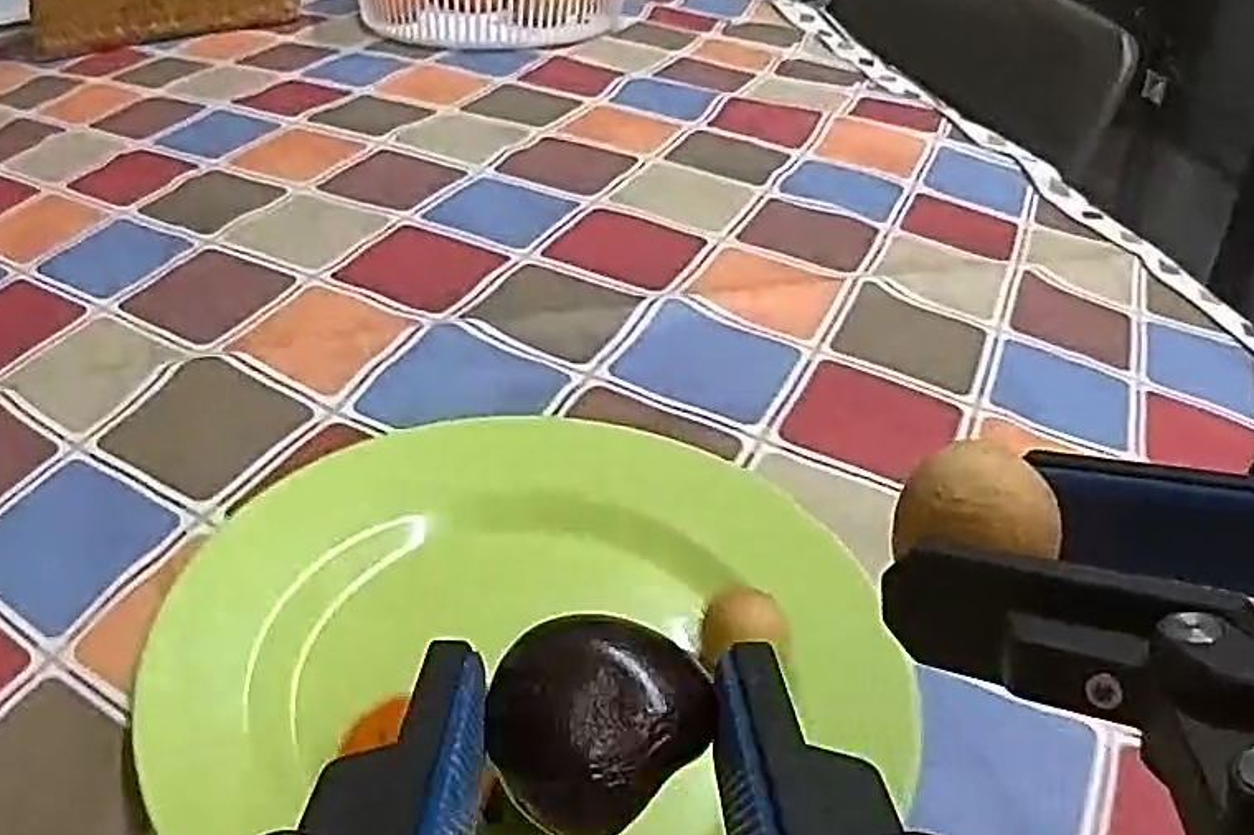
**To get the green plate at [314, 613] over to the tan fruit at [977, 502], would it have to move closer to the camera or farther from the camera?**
Closer.

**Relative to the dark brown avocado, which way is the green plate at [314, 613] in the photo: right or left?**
Left.

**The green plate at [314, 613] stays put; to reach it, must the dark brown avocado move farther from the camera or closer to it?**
Farther.

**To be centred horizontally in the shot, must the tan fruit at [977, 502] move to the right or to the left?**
Left.

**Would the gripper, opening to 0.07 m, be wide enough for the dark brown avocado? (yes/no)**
Yes.

